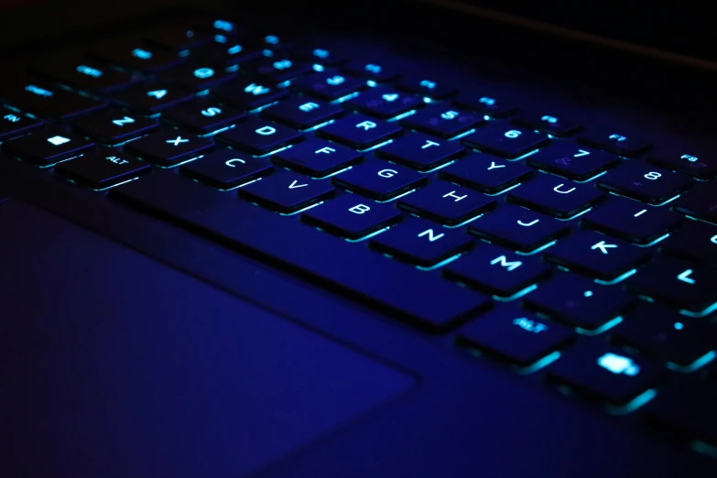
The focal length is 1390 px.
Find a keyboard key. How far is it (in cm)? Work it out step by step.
Position in the image: (310, 254)
Opposite edges: (121, 185), (475, 314)
Apparent size = √((475 - 121)² + (314 - 185)²) = 377 px
Physical size ≈ 8.0 cm
Depth = focal length · physical size / apparent size = 1390 · 8.0 / 377 = 29.5 cm
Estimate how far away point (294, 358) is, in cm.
26.4
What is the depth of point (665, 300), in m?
0.272
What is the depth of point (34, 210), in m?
0.319
